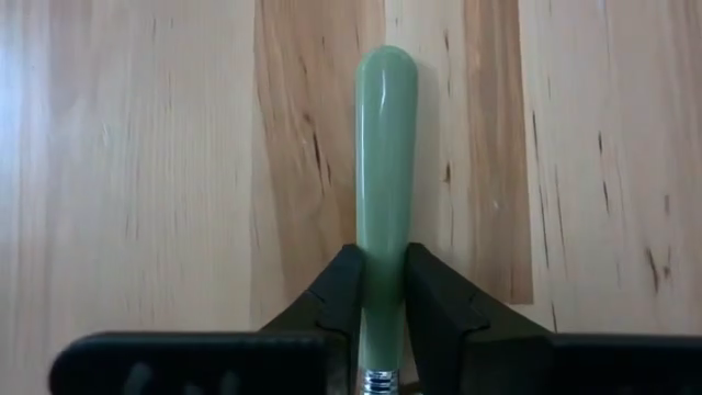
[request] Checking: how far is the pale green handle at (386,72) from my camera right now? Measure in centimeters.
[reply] 9.2 centimeters.
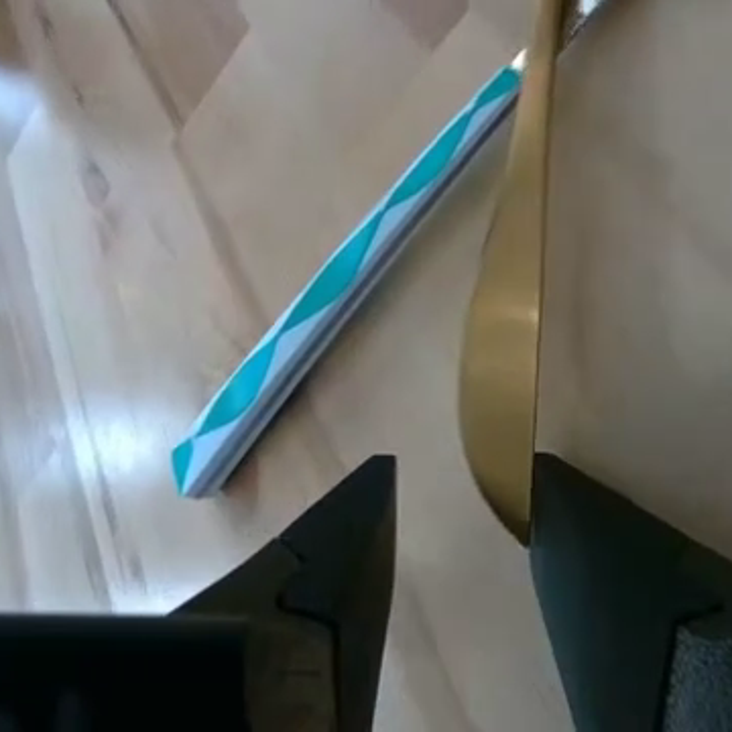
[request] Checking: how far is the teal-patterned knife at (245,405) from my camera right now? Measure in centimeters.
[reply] 13.4 centimeters.
